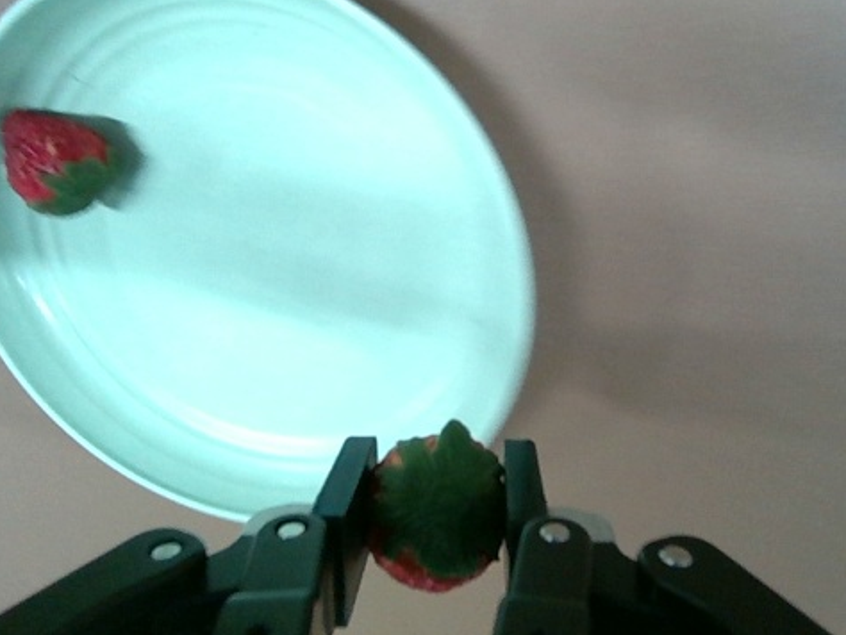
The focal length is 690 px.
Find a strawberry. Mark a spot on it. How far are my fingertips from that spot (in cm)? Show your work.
Where the fingertips would meet: pixel (438, 504), depth ≈ 16.4 cm
Strawberry: pixel (438, 509), depth ≈ 13.4 cm
Ahead = object depth - fingertip depth = 13.4 - 16.4 = -3.0 cm
Right of the fingertips ≈ 0.2 cm
Down from the fingertips ≈ -1.1 cm
Distance = √(ahead² + right² + down²) = √((-3.0)² + 0.2² + (-1.1)²) = 3.2 cm
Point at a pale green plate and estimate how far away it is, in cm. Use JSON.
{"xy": [263, 291], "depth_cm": 24.4}
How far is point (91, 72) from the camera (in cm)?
22.2
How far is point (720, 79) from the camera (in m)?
0.20
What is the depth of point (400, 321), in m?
0.24
